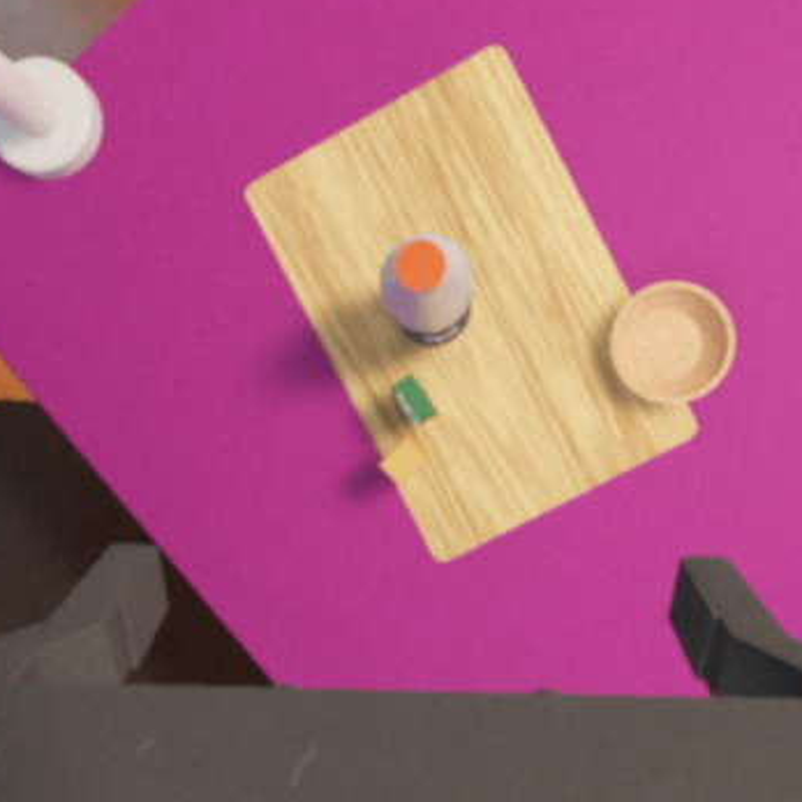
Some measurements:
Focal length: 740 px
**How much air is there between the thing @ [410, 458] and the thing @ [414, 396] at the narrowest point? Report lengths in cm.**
1.0 cm.

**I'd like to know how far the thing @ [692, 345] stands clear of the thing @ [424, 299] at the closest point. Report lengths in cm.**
10.9 cm.

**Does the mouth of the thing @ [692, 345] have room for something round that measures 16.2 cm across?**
No.

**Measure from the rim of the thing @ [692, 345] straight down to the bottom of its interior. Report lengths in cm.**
1.9 cm.

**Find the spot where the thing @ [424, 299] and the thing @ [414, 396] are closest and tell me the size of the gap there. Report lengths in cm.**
2.5 cm.

